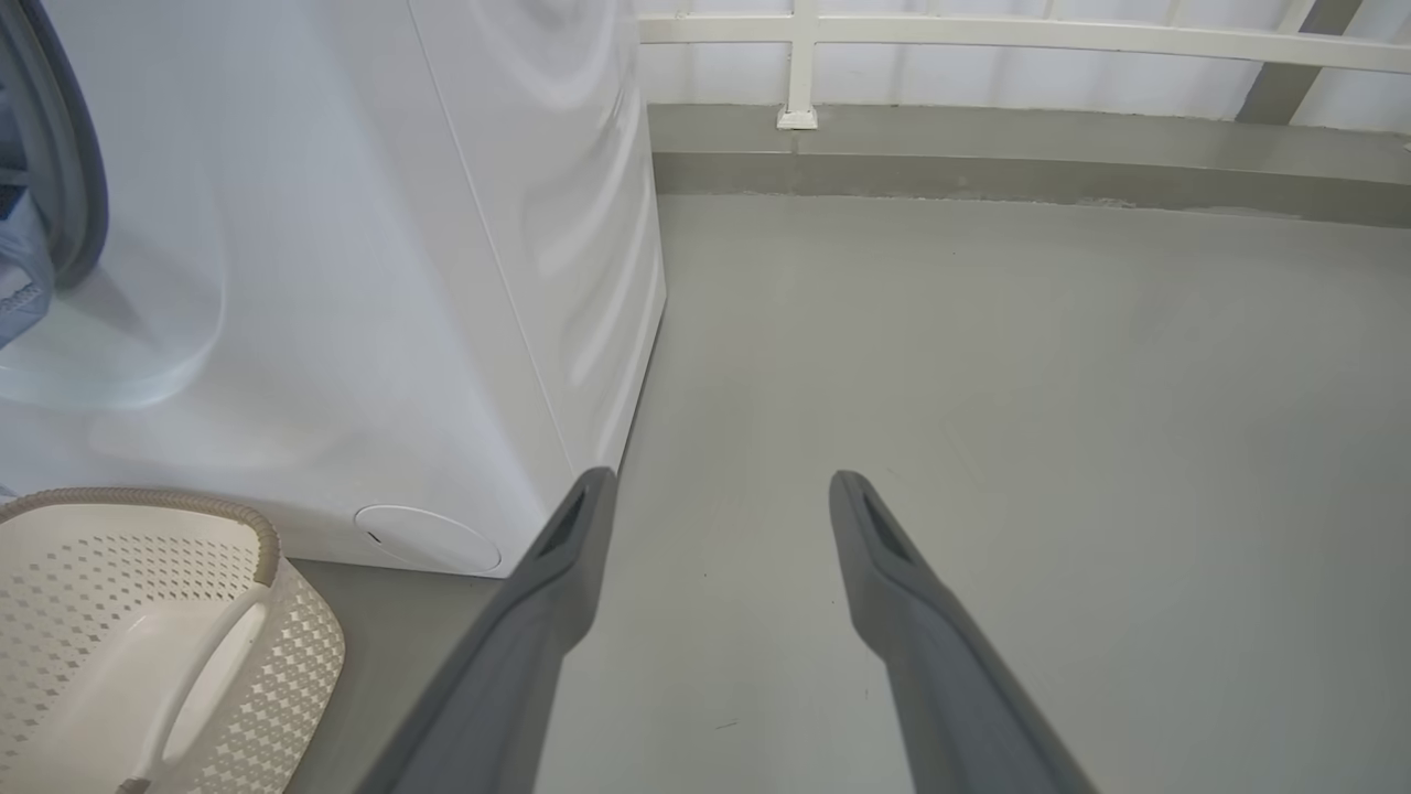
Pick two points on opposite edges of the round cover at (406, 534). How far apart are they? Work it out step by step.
Physical size ≈ 10.6 cm
Edges: (355, 517), (498, 565)
Size in pixels = √((498 - 355)² + (565 - 517)²) = 151 px
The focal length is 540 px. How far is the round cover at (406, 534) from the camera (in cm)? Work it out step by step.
Depth = focal length × physical size / size in pixels = 540 × 10.6 / 151 = 37.9 cm
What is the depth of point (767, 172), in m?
0.84
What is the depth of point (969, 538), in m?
0.46
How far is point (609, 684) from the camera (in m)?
0.39
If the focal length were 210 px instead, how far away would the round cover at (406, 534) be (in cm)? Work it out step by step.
Depth = focal length × physical size / size in pixels = 210 × 10.6 / 151 = 14.7 cm
